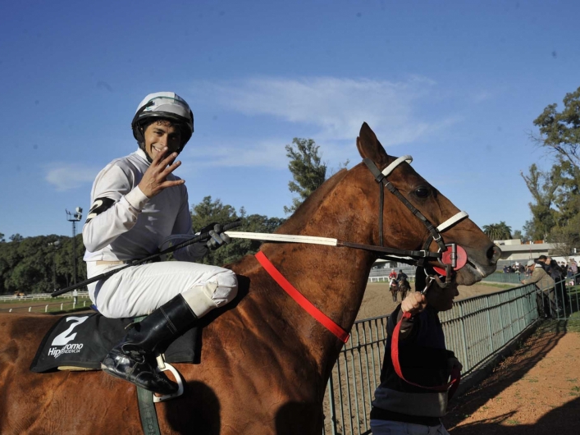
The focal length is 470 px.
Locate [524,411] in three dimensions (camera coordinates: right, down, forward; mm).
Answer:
(3756, 3106, 7445)

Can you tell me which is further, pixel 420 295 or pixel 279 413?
pixel 420 295

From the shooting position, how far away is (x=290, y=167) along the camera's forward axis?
125ft

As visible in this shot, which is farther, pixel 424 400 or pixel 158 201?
pixel 424 400

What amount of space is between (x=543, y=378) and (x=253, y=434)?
9.09 metres

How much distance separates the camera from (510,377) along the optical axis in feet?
31.3

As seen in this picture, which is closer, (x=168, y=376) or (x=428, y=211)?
(x=168, y=376)

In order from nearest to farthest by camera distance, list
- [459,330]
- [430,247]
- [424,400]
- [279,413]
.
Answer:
[279,413], [430,247], [424,400], [459,330]

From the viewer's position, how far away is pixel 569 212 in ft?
173

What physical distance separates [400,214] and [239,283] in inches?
42.9

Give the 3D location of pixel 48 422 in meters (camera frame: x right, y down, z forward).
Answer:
(-1.30, 1.10, 2.56)

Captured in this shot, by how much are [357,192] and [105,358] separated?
1.73m

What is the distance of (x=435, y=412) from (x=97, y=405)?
8.34ft

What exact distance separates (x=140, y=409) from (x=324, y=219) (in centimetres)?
148

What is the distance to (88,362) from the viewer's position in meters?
2.57

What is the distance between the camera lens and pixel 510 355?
1193cm

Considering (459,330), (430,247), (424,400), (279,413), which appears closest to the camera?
(279,413)

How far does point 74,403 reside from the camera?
101 inches

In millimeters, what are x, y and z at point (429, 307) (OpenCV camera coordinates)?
(1212, 781, 4058)

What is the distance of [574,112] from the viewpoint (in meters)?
52.1

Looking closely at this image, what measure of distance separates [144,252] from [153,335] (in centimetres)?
77

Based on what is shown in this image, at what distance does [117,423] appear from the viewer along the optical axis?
2476 millimetres

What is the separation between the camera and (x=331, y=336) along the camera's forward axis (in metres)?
2.76
